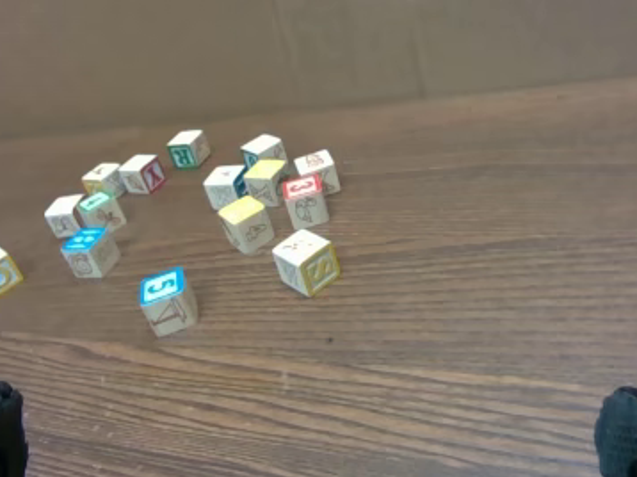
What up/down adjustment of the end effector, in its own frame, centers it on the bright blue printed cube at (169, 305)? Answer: The gripper should go 0.153 metres down.
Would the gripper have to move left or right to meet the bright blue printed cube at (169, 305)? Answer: Left.
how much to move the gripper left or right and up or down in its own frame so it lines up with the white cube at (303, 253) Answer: Move 0.016 metres left and 0.121 metres down.
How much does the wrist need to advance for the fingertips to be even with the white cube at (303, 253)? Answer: 0.270 metres ahead.
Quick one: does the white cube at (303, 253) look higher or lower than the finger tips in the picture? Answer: The white cube at (303, 253) is higher in the picture.
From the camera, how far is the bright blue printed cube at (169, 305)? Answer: Its depth is about 0.390 metres.
